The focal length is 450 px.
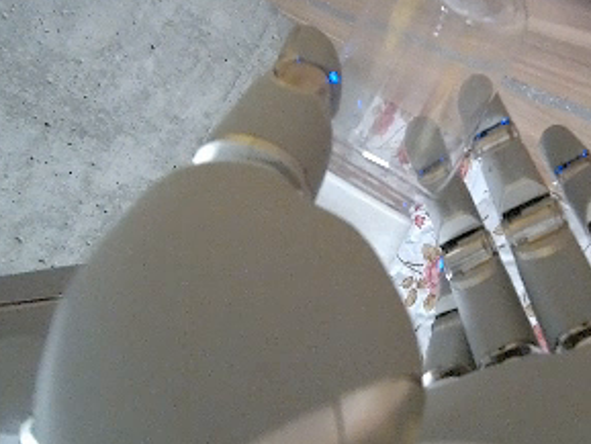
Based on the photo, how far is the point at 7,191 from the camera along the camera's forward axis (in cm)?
72.5

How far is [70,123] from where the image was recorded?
71.6cm

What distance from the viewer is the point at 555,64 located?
0.23 m

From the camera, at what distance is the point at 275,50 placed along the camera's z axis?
0.78 m

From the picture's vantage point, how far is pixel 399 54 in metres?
0.12

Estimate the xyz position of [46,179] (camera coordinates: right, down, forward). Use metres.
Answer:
(-0.320, -0.050, 0.736)

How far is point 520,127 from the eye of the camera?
369mm

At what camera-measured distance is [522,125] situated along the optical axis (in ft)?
1.18

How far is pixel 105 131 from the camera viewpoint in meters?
0.74

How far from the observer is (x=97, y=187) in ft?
2.51

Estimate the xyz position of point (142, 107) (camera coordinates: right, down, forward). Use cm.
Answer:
(-20.3, -14.7, 74.1)
